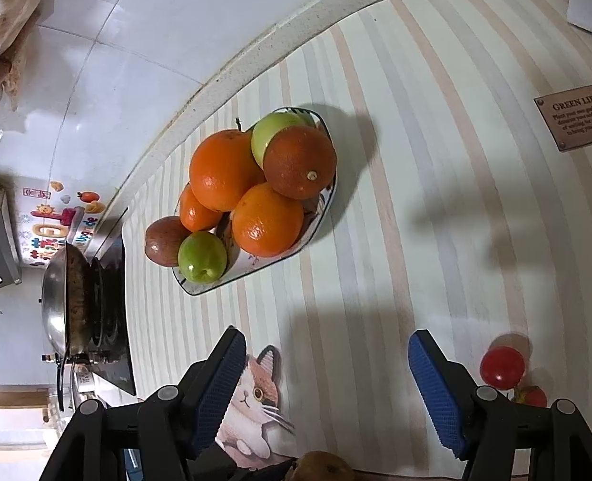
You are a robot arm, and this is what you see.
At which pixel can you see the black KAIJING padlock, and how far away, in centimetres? I don't see the black KAIJING padlock anywhere in the frame.
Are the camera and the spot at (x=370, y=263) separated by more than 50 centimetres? no
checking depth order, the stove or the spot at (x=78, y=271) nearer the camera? The spot at (x=78, y=271) is closest.
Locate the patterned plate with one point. (x=311, y=219)
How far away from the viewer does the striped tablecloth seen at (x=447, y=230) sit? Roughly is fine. Around 19 centimetres.
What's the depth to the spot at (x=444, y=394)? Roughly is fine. Approximately 7 centimetres.
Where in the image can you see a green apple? (x=202, y=257)
